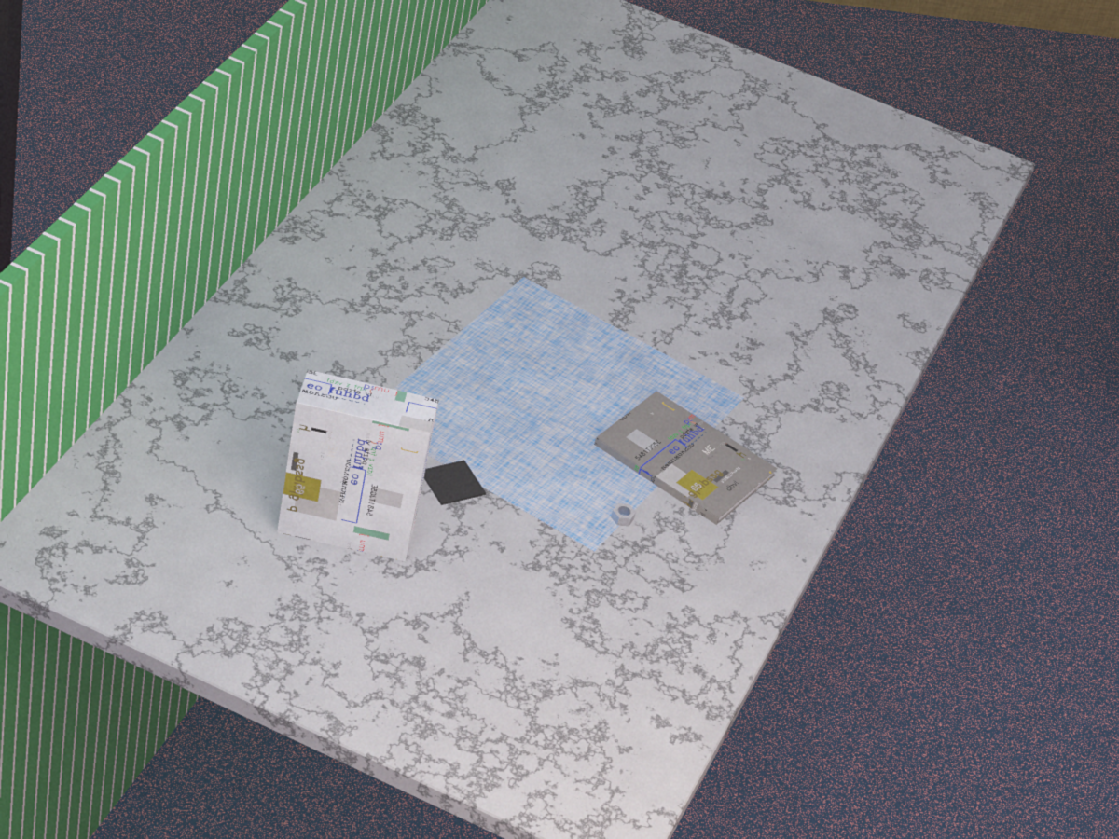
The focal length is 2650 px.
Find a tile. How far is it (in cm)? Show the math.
Pixel: (453, 482)
Edge pixels: (430, 487), (475, 477)
Apparent size = sqrt((475 - 430)^2 + (487 - 477)^2) = 46 px
Actual size ≈ 5.9 cm
Distance = focal length * actual size / apparent size = 2650 * 5.9 / 46 = 339.9 cm
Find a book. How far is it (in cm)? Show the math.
Pixel: (685, 457)
Edge pixels: (624, 415), (747, 497)
Apparent size = sqrt((747 - 624)^2 + (497 - 415)^2) = 148 px
Actual size ≈ 19.8 cm
Distance = focal length * actual size / apparent size = 2650 * 19.8 / 148 = 354.5 cm
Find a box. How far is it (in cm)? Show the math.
Pixel: (356, 464)
Edge pixels: (289, 450), (422, 480)
Apparent size = sqrt((422 - 289)^2 + (480 - 450)^2) = 136 px
Actual size ≈ 16.0 cm
Distance = focal length * actual size / apparent size = 2650 * 16.0 / 136 = 311.8 cm
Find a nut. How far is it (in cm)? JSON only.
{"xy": [624, 511], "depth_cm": 330.3}
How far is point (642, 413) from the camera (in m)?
3.44
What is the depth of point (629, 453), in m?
3.37
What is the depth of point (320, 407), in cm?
303.8
